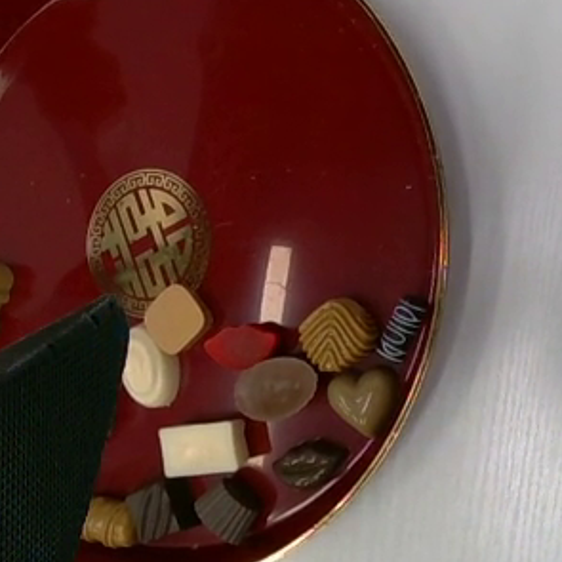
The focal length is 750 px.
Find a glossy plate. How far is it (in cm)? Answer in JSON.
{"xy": [166, 101], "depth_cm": 35.2}
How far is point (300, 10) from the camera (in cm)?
32.9
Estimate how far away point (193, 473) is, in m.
0.317
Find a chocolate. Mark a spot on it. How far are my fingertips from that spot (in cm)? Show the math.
Where the fingertips would meet: pixel (348, 316), depth ≈ 14.9 cm
Chocolate: pixel (311, 463), depth ≈ 30.6 cm
Forward = object depth − fingertip depth = 30.6 − 14.9 = 15.7 cm
Right of the fingertips ≈ -1.8 cm
Down from the fingertips ≈ 8.0 cm
Total distance = √(forward² + right² + down²) = √(15.7² + (-1.8)² + 8.0²) = 17.7 cm
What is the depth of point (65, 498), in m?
0.119
